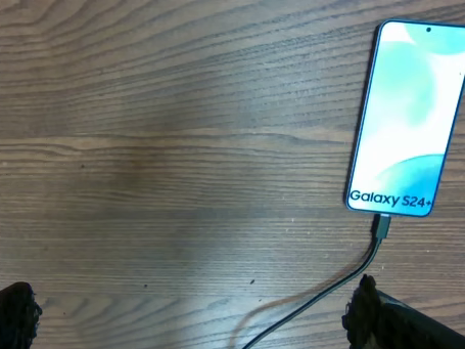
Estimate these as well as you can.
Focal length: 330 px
the phone @ column 423, row 49 width across - 75 mm
physical length of the phone @ column 423, row 49 - 156 mm
